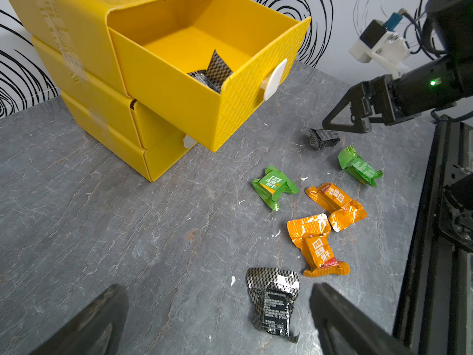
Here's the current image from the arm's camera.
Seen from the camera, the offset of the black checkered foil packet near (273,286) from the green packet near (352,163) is 191 millimetres to the left, 159 millimetres down and 130 millimetres back.
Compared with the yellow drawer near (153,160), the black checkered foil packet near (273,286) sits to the right in the photo.
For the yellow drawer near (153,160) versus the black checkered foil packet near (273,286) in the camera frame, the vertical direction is up.
